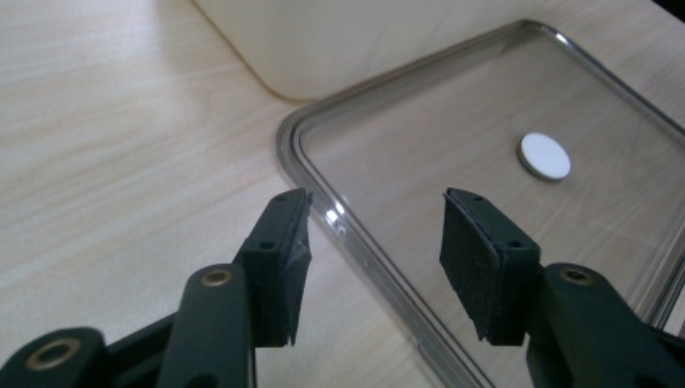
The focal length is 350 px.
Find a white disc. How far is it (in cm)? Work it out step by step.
Location: (543, 154)
Edge pixels: (522, 136), (563, 177)
Apparent size = sqrt((563 - 522)**2 + (177 - 136)**2) = 58 px
True size ~ 3.7 cm
Depth = focal length * true size / apparent size = 350 * 3.7 / 58 = 22.3 cm
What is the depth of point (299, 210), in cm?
9.3
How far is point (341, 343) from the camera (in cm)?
14.7
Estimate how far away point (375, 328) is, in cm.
15.3
